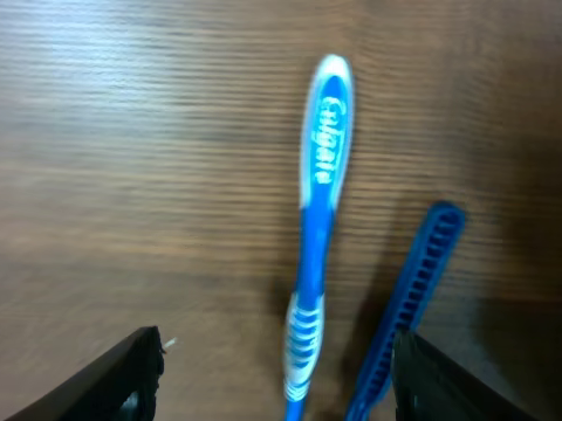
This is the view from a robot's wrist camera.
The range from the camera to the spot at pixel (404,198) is 13.8 centimetres.
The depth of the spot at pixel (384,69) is 12.5 centimetres.
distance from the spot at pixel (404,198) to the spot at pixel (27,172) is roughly 14.0 centimetres
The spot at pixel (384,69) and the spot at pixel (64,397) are 12.2 centimetres apart.
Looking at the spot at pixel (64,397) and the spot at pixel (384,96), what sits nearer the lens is the spot at pixel (64,397).
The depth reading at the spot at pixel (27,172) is 14.0 centimetres.
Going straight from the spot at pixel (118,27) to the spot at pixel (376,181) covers 10.2 centimetres.
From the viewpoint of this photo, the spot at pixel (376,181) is 13.6 centimetres away.
